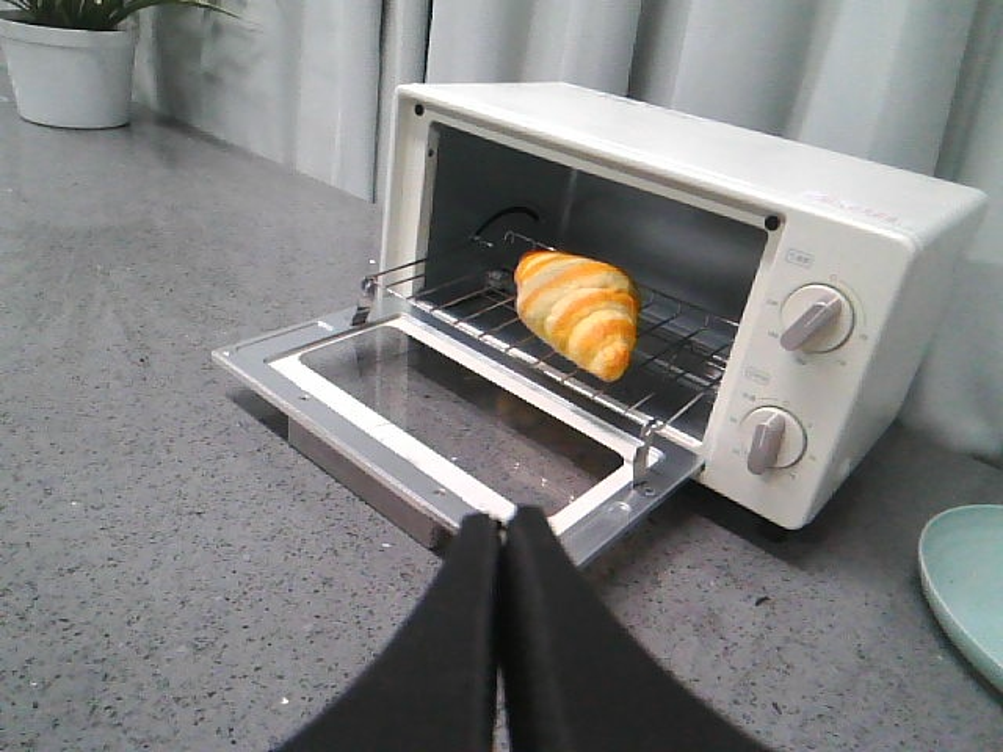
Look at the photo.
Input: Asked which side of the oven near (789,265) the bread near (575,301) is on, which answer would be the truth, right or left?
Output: Left.
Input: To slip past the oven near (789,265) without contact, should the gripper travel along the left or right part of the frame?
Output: Left.
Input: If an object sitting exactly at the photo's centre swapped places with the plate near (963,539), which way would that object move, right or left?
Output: Right.
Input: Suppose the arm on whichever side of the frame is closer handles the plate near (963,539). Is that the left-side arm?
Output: No.
